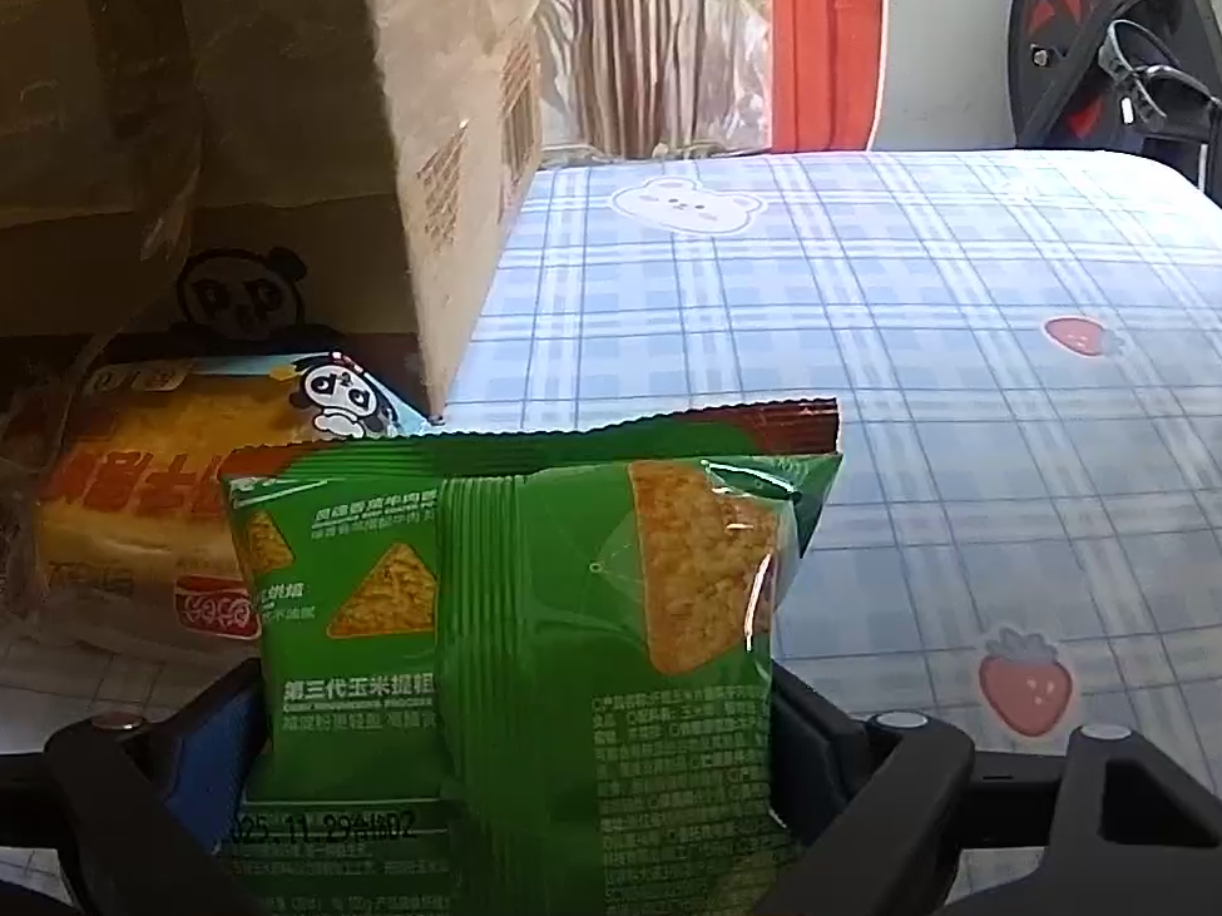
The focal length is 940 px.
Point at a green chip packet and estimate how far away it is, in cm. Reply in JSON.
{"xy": [515, 643], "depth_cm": 11.5}
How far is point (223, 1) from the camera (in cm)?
20.0
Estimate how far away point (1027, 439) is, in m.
0.25
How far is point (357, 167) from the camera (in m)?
0.23
